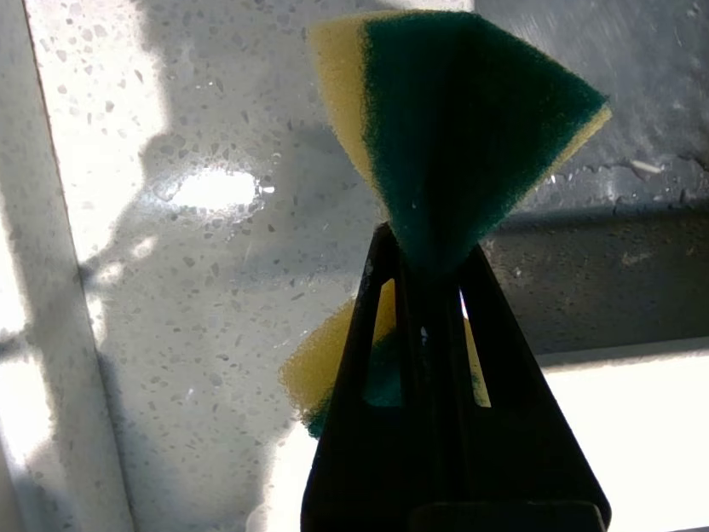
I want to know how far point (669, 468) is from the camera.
25.5 centimeters
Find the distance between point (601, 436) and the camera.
24.6 centimeters
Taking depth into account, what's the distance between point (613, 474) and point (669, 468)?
2.8 centimeters
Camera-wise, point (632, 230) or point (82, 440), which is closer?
point (82, 440)
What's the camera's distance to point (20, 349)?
17.5 centimeters
